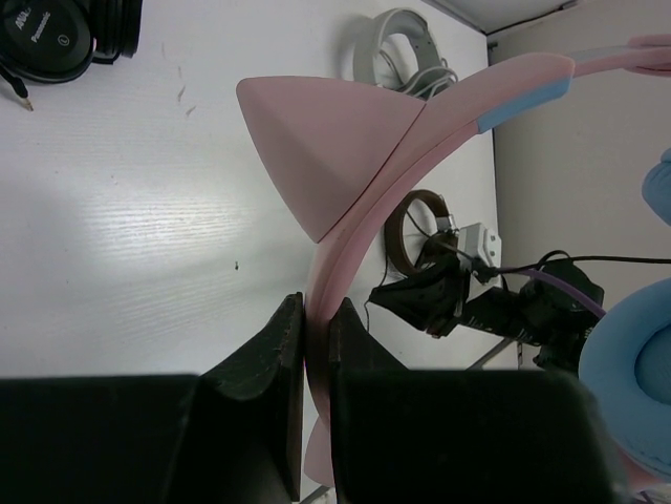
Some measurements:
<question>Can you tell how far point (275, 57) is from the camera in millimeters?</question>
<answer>475 millimetres</answer>
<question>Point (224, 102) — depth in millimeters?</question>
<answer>426 millimetres</answer>
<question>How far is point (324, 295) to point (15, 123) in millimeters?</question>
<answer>316 millimetres</answer>
